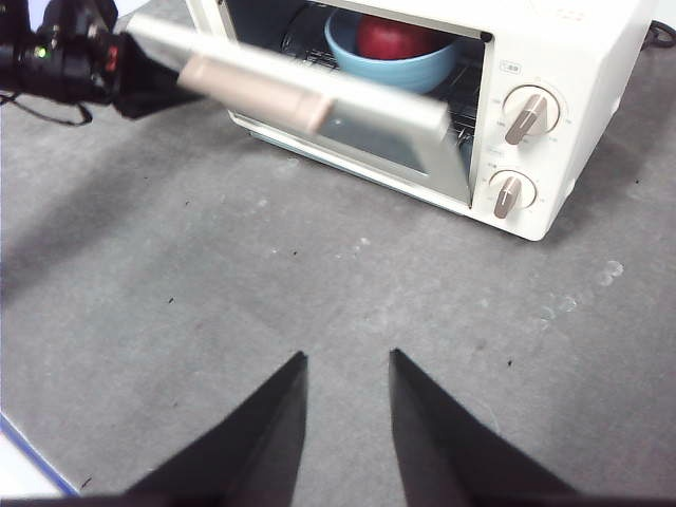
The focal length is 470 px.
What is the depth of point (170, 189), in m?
0.529
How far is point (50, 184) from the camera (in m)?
0.556
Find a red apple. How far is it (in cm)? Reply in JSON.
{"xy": [396, 38], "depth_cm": 37.7}
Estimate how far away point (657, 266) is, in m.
0.407
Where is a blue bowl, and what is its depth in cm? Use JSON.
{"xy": [394, 66], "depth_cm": 37.3}
